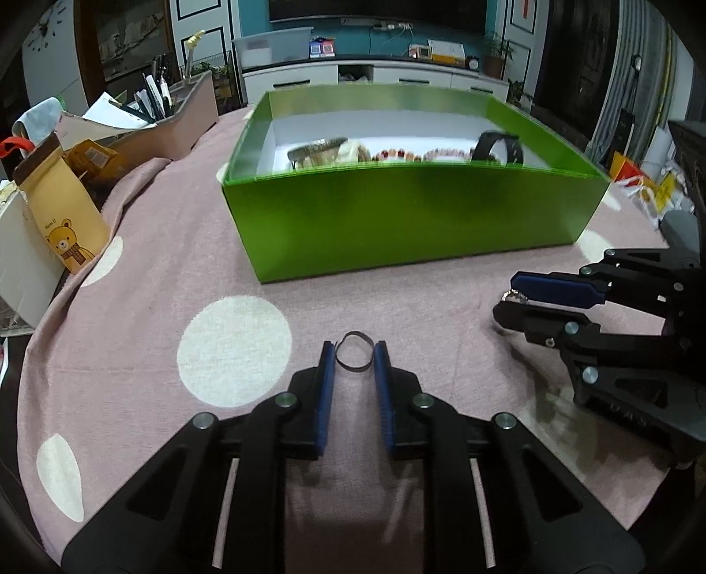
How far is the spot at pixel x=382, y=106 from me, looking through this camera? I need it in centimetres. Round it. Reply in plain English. The camera sees the spot at pixel x=382, y=106 at a depth of 26 cm.
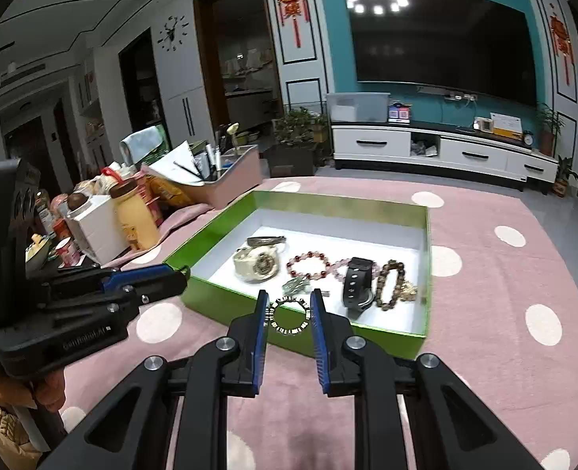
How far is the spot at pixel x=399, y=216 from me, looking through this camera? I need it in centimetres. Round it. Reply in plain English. The camera sees the spot at pixel x=399, y=216 at a depth of 31 cm.
